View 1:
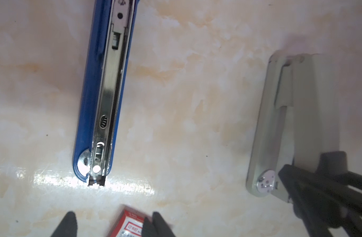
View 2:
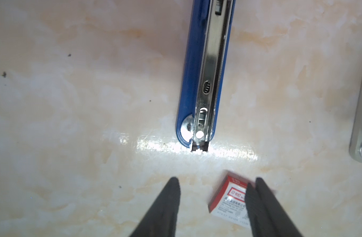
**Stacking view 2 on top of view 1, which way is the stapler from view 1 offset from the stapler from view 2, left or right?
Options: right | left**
left

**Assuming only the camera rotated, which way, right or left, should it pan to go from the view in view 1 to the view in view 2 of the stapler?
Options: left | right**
left

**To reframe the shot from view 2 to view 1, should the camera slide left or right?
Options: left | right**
right

